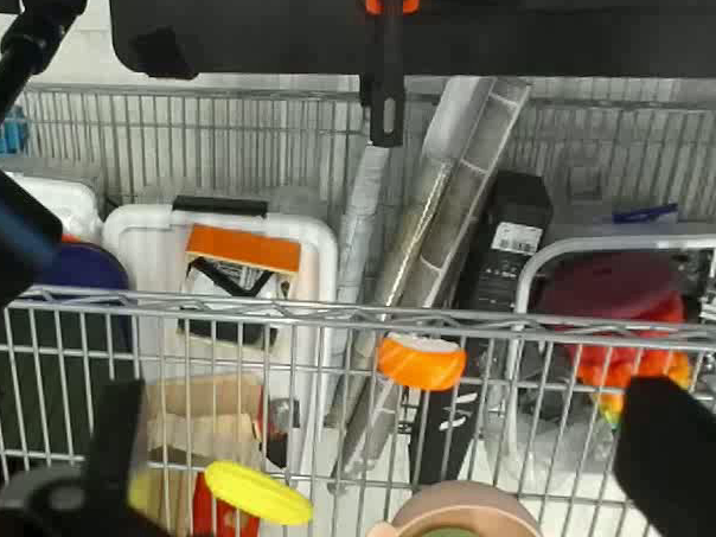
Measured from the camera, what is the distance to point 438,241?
1.24 metres

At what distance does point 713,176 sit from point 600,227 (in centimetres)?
18.4

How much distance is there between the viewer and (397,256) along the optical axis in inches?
49.87

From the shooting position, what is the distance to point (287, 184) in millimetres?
1249

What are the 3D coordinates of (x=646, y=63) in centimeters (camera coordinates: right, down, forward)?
(16.7, -12.0, 55.2)

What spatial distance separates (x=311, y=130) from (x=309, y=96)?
0.160 feet

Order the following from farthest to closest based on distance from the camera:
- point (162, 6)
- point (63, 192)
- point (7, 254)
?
point (63, 192)
point (162, 6)
point (7, 254)

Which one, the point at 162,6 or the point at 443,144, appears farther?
the point at 443,144

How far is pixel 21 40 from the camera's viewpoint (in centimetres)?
44.4

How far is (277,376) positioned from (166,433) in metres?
0.17

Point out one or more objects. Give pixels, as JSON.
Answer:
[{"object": "rack", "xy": [305, 311]}]

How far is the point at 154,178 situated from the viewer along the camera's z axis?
4.139 feet

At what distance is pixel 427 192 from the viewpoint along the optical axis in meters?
1.23

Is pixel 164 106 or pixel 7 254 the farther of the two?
pixel 164 106

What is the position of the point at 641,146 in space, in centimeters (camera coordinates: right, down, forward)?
(37.0, -16.0, 123.2)

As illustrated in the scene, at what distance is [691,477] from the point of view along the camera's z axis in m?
0.15

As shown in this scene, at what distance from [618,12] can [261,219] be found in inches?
23.46

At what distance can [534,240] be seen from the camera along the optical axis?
3.731 feet
